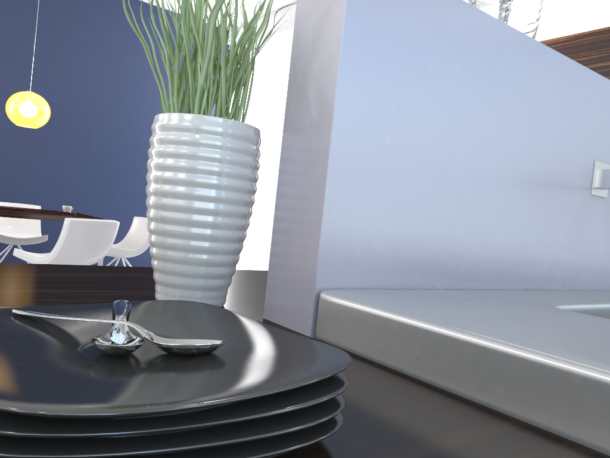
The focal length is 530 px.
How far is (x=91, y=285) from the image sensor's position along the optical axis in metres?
0.78

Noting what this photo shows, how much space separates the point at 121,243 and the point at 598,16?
15.4 feet

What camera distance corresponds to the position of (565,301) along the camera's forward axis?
75 cm

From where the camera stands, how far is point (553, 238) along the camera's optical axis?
2.95 ft

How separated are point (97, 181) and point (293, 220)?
650cm

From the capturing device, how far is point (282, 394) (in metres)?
0.29

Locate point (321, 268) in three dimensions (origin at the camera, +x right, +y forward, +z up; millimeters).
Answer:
(19, 600, -44)

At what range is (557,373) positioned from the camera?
373 mm

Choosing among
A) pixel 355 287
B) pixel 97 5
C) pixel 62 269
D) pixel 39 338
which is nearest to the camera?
pixel 39 338

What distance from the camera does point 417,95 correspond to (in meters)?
0.67

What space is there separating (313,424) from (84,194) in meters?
6.81

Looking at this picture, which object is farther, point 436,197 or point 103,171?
point 103,171

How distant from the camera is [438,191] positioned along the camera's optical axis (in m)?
0.71

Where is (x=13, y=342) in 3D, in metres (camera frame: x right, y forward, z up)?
(-0.17, 0.31, -0.07)

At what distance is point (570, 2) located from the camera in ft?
12.7

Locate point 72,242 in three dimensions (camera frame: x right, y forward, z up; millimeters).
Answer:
(-1685, 3836, -97)

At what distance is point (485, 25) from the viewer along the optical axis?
0.74 m

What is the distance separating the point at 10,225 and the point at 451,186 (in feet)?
19.5

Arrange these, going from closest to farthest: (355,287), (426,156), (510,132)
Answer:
1. (355,287)
2. (426,156)
3. (510,132)

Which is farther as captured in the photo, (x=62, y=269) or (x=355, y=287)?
(x=62, y=269)

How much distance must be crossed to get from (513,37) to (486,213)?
26 cm

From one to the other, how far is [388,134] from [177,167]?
0.86 ft

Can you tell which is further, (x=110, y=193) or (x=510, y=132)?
(x=110, y=193)
